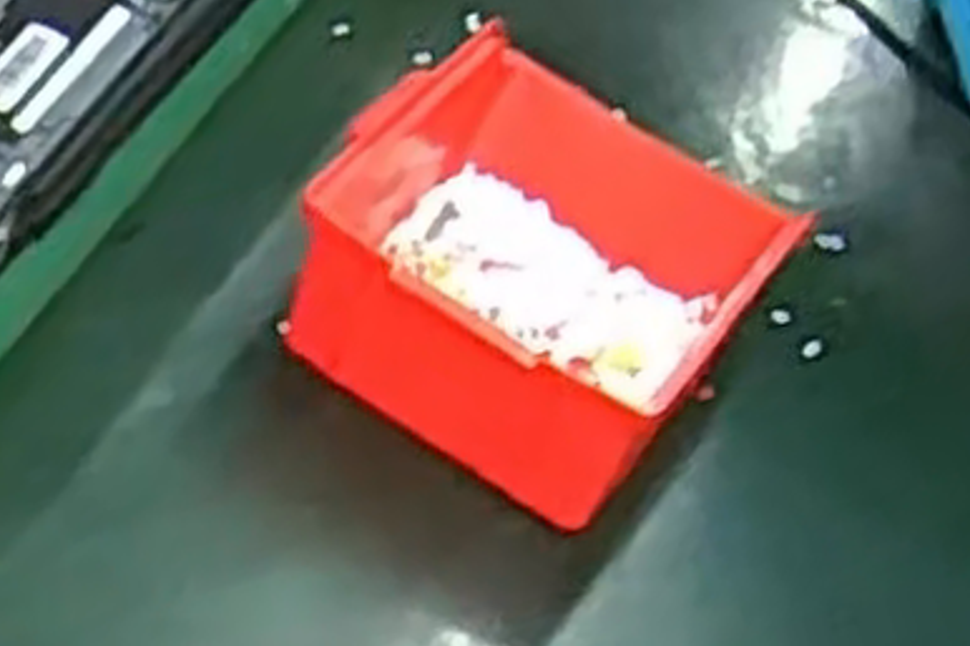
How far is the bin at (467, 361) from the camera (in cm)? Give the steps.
Edges: (333, 154), (698, 388)
True size ~ 13.5 cm
Size in the image = sqrt((698 - 333)**2 + (388 - 154)**2) = 434 px
Focal length ~ 1890 px
Distance from the camera = focal length * true size / size in the image = 1890 * 13.5 / 434 = 58.8 cm
